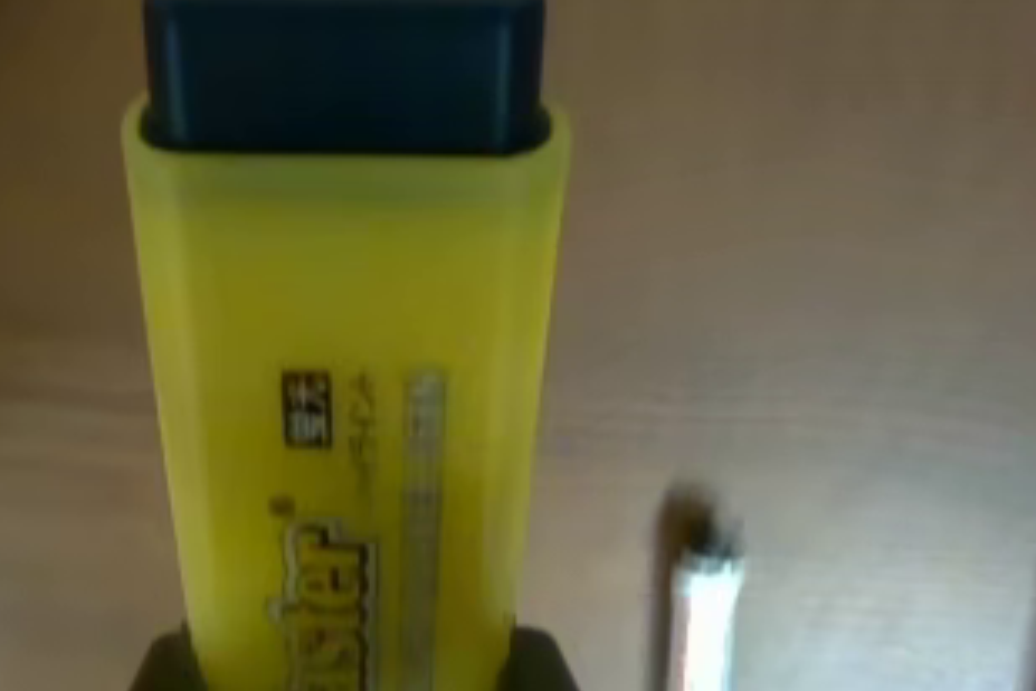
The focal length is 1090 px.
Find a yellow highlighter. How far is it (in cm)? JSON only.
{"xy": [343, 135], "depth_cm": 6.4}
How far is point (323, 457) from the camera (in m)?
0.072
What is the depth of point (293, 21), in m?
0.062
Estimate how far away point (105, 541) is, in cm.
30.5
